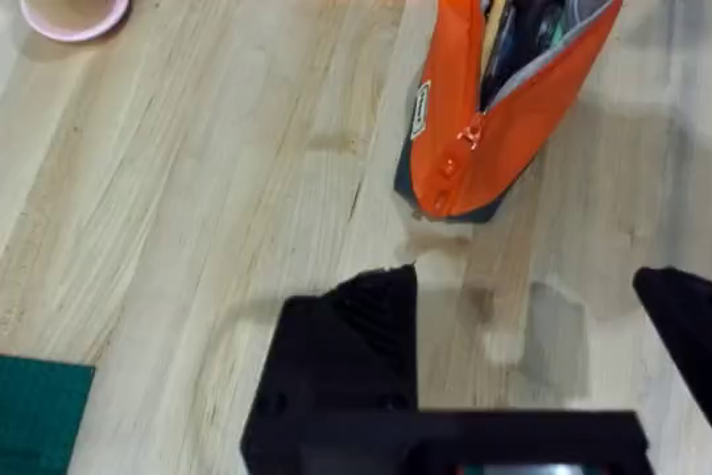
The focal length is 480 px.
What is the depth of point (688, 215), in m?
0.372
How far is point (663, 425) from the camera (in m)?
0.335
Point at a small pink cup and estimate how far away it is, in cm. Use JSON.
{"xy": [71, 20], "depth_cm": 35.8}
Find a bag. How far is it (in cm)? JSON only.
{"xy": [472, 143], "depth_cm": 27.7}
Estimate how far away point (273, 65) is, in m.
0.378
